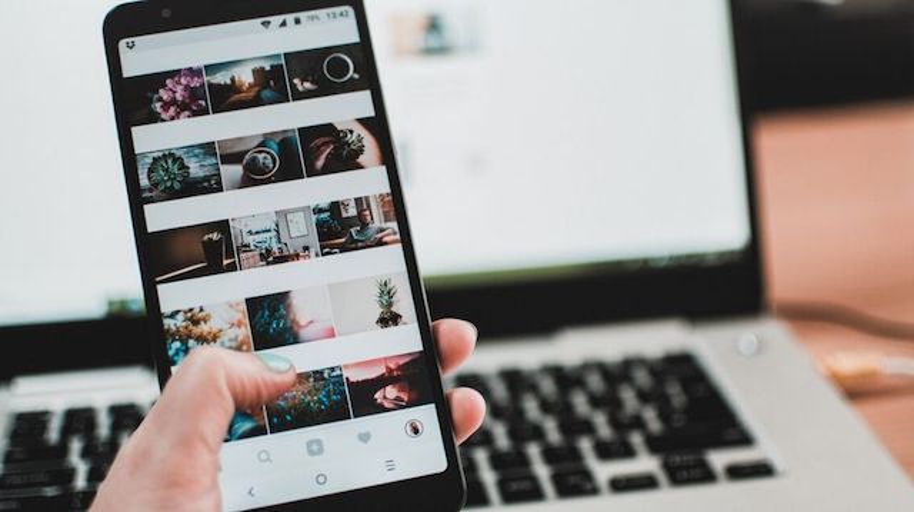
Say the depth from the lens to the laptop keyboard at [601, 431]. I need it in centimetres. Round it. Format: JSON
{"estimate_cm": 51}
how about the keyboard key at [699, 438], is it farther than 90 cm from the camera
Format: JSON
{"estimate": false}
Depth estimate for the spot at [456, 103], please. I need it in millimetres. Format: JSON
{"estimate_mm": 563}
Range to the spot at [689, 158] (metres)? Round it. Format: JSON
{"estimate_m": 0.57}
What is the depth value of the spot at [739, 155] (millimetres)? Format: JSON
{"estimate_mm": 568}
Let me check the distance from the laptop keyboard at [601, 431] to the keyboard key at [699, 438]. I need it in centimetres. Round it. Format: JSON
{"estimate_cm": 3}
